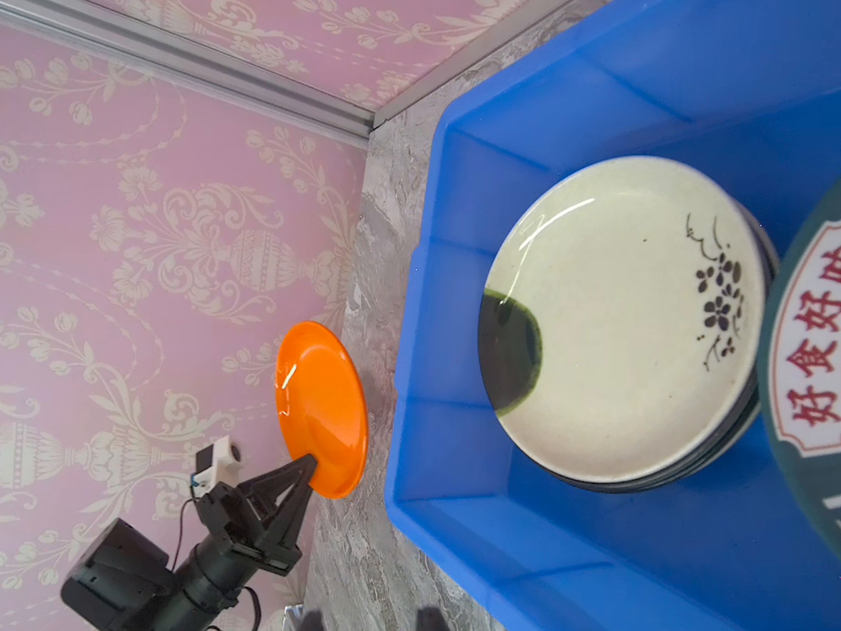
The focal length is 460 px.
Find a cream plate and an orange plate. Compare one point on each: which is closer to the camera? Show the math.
Cream plate: pixel (620, 319), depth ≈ 24.2 cm
Orange plate: pixel (321, 395), depth ≈ 43.4 cm
Depths: 24.2 < 43.4
Answer: cream plate
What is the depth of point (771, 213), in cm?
20.4
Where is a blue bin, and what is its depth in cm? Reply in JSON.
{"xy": [679, 594], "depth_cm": 22.3}
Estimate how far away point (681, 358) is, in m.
0.213
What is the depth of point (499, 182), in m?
0.298
